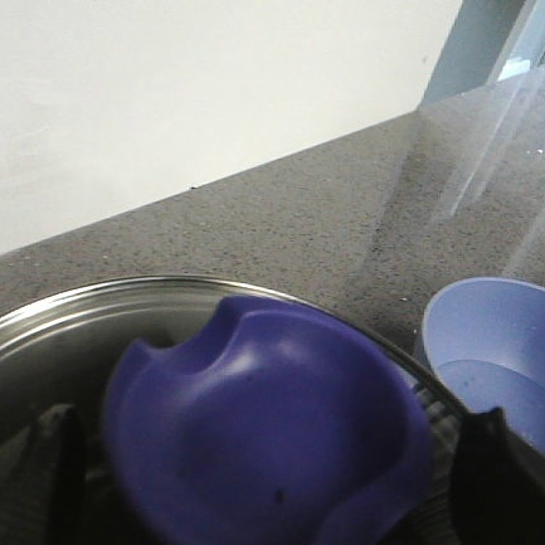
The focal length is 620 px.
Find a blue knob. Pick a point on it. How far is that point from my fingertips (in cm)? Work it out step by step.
Where the fingertips would meet: at (272, 453), depth ≈ 11.6 cm
Blue knob: at (268, 441), depth ≈ 11.9 cm
Ahead = object depth - fingertip depth = 11.9 - 11.6 = 0.3 cm
Right of the fingertips ≈ -0.1 cm
Down from the fingertips ≈ -0.2 cm
Straight-line distance = √(ahead² + right² + down²) = √(0.3² + (-0.1)² + (-0.2)²) = 0.4 cm
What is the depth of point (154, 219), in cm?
45.7
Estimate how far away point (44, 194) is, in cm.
39.3
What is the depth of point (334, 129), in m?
0.62
